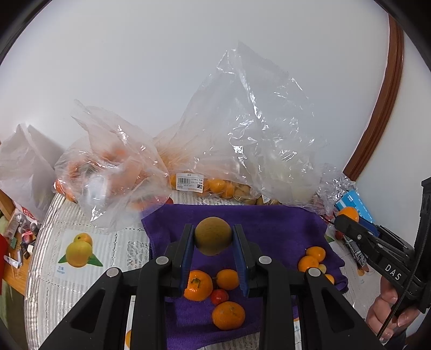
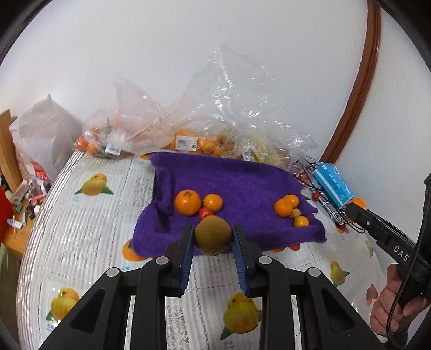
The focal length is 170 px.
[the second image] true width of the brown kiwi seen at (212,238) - 2.7 centimeters
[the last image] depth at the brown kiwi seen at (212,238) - 10.4 centimeters
